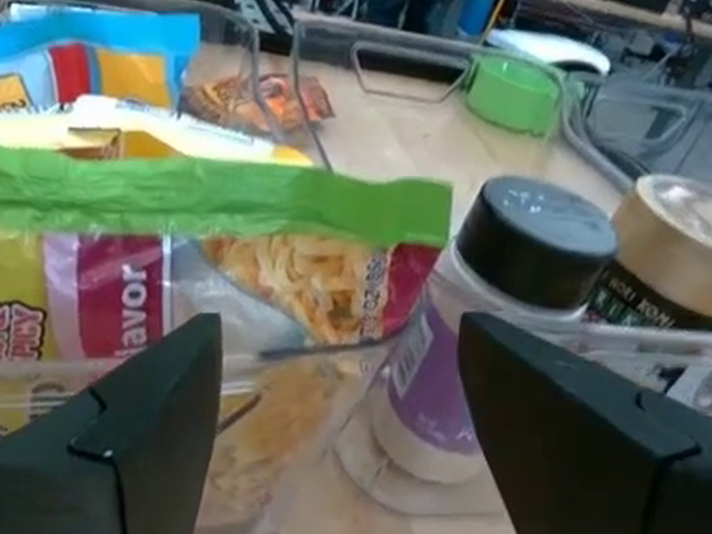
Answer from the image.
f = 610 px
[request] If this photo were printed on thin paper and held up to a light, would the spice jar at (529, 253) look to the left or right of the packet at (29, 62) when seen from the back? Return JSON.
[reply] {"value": "left"}
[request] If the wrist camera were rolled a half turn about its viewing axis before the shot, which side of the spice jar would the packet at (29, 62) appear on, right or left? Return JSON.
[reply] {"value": "right"}
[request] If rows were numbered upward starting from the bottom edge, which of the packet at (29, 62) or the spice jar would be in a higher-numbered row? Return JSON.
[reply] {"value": "the packet"}
